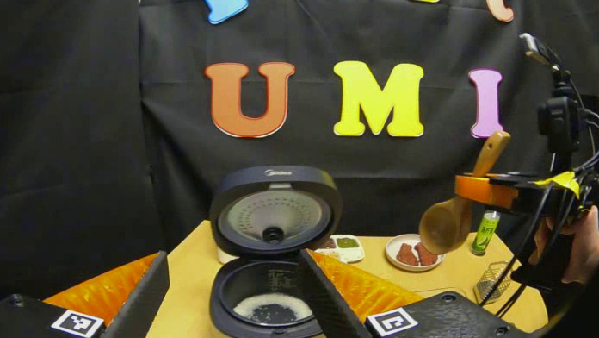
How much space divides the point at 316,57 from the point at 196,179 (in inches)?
26.58

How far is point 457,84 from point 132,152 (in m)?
1.23

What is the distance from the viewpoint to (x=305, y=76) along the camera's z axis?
89.5 cm

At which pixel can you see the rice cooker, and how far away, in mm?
[266, 312], 466 mm

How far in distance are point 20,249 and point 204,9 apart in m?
1.15

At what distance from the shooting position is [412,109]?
35.86 inches

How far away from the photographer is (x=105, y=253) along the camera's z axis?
0.76 m

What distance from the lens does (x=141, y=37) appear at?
31.70 inches

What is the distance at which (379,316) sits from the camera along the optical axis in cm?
8.3

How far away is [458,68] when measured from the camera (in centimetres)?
84.2

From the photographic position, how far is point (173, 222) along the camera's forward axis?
103.1 cm

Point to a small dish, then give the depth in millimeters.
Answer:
[347,245], 798 millimeters

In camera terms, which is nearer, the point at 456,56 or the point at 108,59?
the point at 108,59

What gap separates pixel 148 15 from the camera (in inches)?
30.79

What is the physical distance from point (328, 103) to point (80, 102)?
82.3 cm

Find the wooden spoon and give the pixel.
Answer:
[447,223]

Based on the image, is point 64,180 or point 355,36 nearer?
point 64,180

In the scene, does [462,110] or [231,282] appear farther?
[462,110]

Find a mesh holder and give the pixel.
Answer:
[490, 278]

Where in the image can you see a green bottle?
(484, 232)

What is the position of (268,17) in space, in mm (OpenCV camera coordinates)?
(-88, -604, 835)

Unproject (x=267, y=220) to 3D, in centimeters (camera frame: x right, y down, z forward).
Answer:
(-5.4, 10.3, 47.5)
